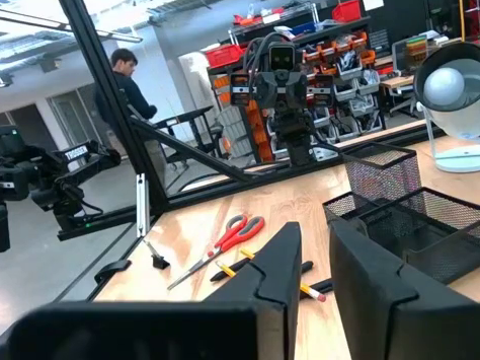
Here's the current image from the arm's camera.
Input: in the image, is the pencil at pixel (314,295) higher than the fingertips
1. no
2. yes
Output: 1
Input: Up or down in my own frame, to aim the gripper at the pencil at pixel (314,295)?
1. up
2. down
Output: 2
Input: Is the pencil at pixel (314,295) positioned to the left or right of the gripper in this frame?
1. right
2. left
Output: 1
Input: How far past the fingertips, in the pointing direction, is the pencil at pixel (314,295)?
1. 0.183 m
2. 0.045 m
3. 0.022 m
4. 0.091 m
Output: 1
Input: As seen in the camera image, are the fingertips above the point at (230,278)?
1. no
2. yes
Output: 2
